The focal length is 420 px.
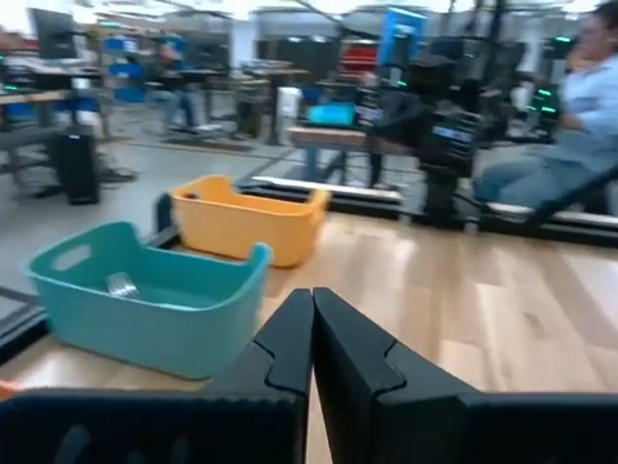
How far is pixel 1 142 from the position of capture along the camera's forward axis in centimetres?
305.7

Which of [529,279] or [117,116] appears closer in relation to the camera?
[529,279]

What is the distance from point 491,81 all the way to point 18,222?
3.33m

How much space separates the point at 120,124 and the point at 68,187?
2.46 metres

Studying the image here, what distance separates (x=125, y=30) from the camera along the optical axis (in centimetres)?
491.3

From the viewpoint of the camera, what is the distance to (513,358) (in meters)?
0.40

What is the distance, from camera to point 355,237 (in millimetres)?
654

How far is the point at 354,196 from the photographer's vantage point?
815mm

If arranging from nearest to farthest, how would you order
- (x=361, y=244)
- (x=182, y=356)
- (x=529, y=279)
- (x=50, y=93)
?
1. (x=182, y=356)
2. (x=529, y=279)
3. (x=361, y=244)
4. (x=50, y=93)

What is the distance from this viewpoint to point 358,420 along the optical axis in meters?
0.07

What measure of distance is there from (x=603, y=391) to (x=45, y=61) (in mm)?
4618

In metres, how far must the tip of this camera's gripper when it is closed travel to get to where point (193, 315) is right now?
0.21

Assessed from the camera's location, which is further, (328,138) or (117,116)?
(117,116)

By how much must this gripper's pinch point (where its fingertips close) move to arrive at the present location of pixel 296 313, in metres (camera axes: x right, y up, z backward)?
(-0.004, 0.003, 0.024)

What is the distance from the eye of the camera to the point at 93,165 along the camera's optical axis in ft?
10.92

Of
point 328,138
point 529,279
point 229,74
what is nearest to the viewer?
point 529,279

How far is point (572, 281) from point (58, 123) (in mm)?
4236

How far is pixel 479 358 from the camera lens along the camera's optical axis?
1.292ft

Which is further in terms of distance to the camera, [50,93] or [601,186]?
[50,93]

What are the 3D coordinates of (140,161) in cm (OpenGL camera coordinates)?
(-196.6, 81.9, -472.7)

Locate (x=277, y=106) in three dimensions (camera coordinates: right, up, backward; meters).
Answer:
(-0.402, 1.548, -5.144)

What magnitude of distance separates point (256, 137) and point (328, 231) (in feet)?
16.04

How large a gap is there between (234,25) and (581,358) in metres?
5.23

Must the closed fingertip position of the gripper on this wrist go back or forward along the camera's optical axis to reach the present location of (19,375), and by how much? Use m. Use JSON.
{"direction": "forward", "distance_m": 0.213}

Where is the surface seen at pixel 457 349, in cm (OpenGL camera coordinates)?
(13.9, -11.2, -40.4)

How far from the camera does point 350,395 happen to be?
0.07 m

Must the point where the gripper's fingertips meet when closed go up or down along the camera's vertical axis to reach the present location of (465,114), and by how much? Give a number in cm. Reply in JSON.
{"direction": "up", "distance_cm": 16.7}
